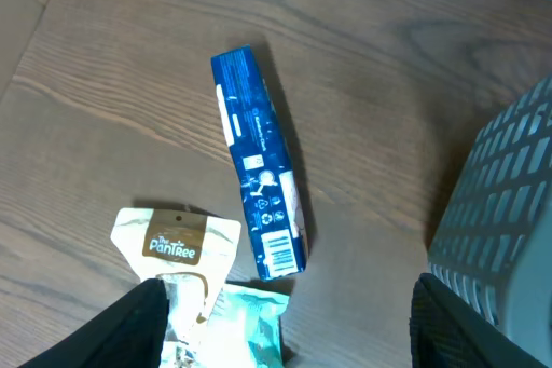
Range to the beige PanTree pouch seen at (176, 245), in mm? about 423 mm
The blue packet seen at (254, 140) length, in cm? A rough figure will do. about 26 cm
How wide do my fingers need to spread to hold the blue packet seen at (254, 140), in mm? about 62 mm
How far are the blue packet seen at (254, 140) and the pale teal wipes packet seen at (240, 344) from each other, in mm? about 231 mm
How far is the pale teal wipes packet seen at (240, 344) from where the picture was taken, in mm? about 394 mm
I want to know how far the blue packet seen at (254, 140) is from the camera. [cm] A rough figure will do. about 40 cm
